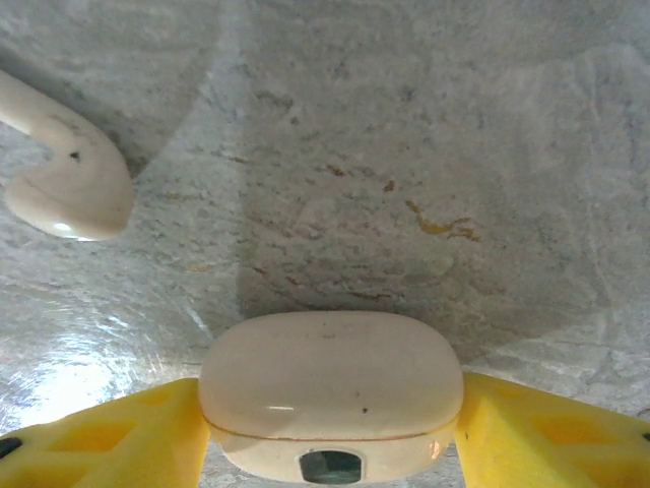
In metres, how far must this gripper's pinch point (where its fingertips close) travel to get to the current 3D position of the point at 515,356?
0.045

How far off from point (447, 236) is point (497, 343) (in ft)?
0.116

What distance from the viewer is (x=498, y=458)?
70 millimetres

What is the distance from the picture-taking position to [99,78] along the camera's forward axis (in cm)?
5.7

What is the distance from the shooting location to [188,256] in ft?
0.255

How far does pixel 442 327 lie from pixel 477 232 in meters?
0.027

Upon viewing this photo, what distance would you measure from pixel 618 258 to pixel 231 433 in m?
0.082

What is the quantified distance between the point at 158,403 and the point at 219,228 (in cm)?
3.7

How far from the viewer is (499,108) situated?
5.9 centimetres

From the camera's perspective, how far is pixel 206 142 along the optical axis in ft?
0.207

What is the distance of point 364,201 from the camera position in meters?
0.069

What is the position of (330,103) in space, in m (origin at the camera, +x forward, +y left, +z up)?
(0.059, -0.001, 0.021)

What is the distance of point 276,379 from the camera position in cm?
7.3

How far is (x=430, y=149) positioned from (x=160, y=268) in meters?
0.056

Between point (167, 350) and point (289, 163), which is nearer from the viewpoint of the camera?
point (289, 163)

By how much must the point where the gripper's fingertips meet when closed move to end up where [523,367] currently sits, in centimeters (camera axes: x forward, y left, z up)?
(0.4, -4.8, 0.5)

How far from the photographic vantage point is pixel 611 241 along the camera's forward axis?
74 millimetres

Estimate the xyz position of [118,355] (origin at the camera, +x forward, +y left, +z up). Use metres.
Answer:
(0.098, 0.052, -0.028)

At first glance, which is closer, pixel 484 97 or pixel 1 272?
pixel 484 97

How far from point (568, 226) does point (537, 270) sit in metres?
0.011

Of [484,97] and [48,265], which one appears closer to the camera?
[484,97]

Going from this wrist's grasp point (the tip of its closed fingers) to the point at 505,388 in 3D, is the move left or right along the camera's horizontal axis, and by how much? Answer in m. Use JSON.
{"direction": "right", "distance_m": 0.035}

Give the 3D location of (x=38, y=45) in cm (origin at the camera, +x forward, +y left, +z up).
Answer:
(5.5, 4.0, 2.7)

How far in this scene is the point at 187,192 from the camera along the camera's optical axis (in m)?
0.069
